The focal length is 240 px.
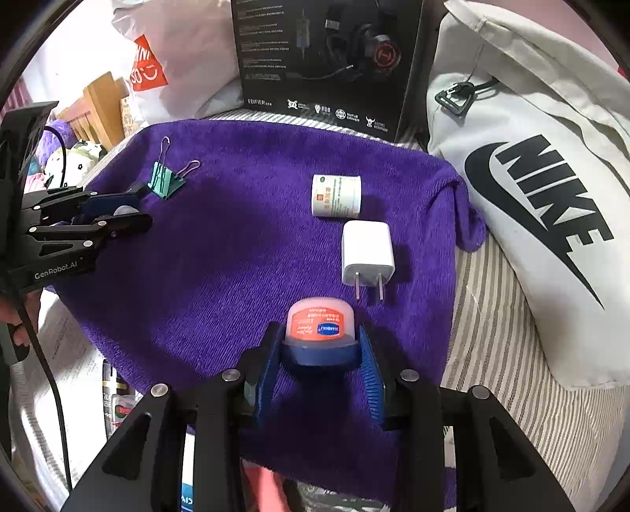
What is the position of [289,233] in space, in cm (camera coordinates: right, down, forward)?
(-2.1, -2.3, 15.9)

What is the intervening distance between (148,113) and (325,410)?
42.0cm

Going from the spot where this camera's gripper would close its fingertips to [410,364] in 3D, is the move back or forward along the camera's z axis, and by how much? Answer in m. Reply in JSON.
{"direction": "back", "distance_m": 0.032}

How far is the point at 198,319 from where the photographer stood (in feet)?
0.421

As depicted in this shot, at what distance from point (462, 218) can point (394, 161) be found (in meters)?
0.065

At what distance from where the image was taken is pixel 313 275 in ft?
0.471

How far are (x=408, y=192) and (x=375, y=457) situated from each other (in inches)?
6.59

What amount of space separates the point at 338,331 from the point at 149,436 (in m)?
0.088

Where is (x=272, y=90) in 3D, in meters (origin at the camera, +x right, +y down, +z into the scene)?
(-0.059, -0.217, 0.234)

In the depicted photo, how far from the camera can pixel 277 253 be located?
151 mm

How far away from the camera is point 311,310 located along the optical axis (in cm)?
11.4

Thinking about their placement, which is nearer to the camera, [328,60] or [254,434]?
[254,434]

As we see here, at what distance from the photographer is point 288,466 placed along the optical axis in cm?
8.2

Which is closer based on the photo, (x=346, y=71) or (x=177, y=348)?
(x=177, y=348)

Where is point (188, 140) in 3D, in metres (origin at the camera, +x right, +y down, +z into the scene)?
(-0.139, -0.134, 0.202)

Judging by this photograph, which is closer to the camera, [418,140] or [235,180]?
[235,180]

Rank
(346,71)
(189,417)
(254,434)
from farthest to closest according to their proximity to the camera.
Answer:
(346,71) > (254,434) > (189,417)

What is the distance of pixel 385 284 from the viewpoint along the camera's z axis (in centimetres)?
13.9

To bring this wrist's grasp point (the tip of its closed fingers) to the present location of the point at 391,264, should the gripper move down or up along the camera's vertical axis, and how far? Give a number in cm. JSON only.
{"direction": "up", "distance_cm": 3.8}

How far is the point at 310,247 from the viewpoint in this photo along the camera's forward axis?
15.4 cm

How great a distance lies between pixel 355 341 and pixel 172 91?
13.51 inches

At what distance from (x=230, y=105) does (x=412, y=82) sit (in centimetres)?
24.1

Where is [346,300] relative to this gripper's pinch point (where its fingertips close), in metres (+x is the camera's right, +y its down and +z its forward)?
(0.014, -0.018, 0.006)

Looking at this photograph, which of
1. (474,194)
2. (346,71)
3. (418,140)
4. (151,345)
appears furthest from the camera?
(418,140)

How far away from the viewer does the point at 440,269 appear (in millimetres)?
115

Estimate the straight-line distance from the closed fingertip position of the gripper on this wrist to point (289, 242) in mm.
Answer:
63

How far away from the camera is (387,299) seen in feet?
0.442
